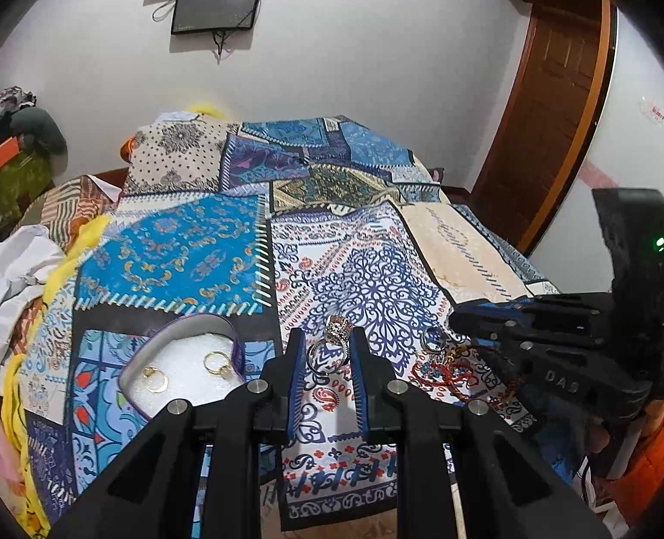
As seen in the photo, which lies farther from the camera: the purple box at pixel x=185, y=363 or the patterned bed at pixel x=371, y=272?
The patterned bed.
What distance is the point at x=244, y=429 from the camera at? Use mm. Roughly is fine.
60 millimeters.
Which object, the point at x=312, y=222 or the point at x=243, y=124, has more distance to the camera?
The point at x=243, y=124.
The point at x=193, y=376 — depth? Use mm. Roughly is fine.
158 millimeters.
